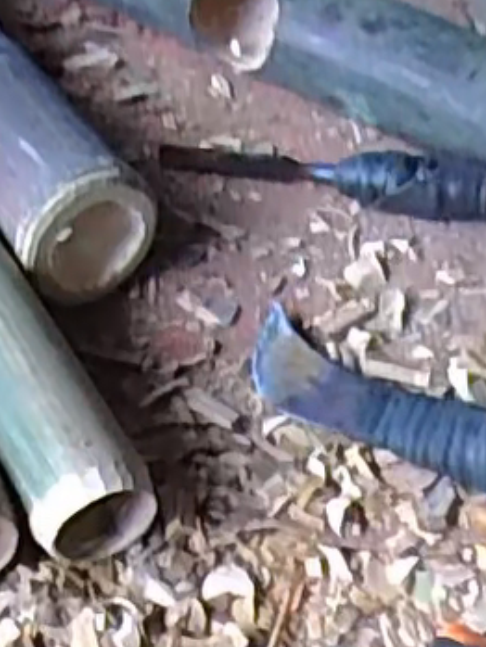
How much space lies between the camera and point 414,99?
2.237 feet

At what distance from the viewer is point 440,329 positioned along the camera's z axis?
62.1 centimetres

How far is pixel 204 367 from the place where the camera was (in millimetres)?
600

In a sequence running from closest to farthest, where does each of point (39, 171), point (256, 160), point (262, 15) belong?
point (39, 171)
point (256, 160)
point (262, 15)

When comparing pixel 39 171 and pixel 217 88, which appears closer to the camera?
pixel 39 171

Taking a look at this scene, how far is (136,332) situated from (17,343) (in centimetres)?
10.8

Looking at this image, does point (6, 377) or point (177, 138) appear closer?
point (6, 377)

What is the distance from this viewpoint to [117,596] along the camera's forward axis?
50.1cm

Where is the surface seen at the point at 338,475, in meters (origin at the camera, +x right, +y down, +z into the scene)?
(0.046, 0.074, 0.549)

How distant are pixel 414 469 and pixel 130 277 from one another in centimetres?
19.6

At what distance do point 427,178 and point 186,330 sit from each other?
0.168 m

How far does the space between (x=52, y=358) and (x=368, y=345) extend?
0.180 m

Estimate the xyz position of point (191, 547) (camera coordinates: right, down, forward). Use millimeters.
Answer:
(-24, 105, 519)

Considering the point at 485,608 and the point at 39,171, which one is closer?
the point at 485,608

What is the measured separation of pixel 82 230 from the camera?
58.5 centimetres

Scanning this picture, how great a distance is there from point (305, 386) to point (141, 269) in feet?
0.401

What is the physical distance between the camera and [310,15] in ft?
2.290

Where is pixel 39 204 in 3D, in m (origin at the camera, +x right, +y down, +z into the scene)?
(-0.104, -0.061, 0.572)

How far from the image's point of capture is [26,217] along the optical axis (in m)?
0.576

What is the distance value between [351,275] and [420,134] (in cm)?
10.8

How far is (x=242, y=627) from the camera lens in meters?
0.503

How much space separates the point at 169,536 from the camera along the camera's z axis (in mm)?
518

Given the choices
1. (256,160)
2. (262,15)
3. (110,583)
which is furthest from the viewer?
(262,15)
